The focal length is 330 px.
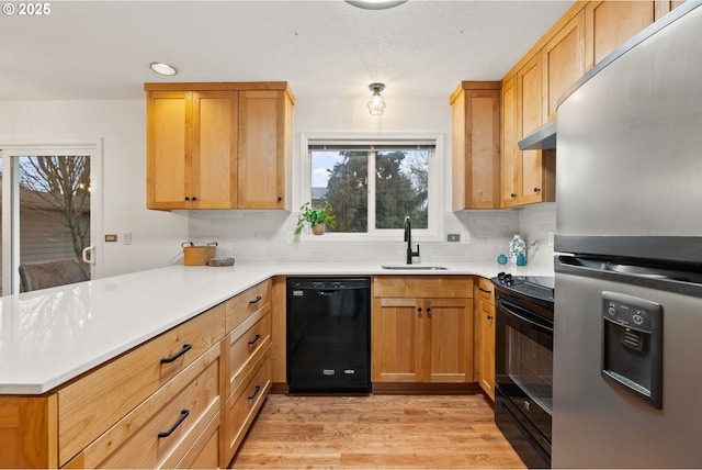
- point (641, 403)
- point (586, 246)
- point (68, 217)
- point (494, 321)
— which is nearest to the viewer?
point (641, 403)

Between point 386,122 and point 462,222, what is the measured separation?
118 centimetres

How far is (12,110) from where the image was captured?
3.07 meters

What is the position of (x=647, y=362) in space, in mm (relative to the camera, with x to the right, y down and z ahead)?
(598, 258, 663)

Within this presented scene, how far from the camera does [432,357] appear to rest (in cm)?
248

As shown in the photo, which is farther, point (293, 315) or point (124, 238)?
point (124, 238)

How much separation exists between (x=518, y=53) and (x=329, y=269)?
2.07 meters

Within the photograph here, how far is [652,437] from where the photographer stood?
2.14 feet

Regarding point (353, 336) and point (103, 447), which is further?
point (353, 336)

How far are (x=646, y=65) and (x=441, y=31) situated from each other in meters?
1.67

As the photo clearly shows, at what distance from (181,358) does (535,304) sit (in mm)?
1495

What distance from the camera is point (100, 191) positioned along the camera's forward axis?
308 centimetres

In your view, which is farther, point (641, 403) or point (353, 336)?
point (353, 336)

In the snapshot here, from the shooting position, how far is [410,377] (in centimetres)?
248

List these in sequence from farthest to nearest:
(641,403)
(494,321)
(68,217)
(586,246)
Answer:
(68,217) → (494,321) → (586,246) → (641,403)

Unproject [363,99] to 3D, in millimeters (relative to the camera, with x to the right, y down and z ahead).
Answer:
(118, -1269, 3078)

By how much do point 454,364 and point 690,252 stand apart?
214 centimetres

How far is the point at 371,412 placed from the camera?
7.34 ft

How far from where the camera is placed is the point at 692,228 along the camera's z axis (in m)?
0.57

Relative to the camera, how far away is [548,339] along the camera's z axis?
1.42 meters

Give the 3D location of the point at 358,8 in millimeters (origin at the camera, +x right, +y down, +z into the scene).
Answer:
(40, -1274, 1848)

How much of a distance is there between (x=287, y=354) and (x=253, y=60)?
2.19 metres

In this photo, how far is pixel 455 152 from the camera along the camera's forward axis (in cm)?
300
